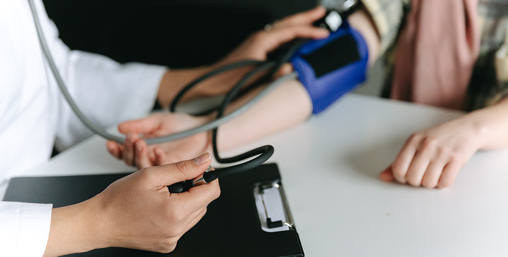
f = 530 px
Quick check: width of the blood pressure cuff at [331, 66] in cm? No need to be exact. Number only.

14

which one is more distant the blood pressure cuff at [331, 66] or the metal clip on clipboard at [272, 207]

blood pressure cuff

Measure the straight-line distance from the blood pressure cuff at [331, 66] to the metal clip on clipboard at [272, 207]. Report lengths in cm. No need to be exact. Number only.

33

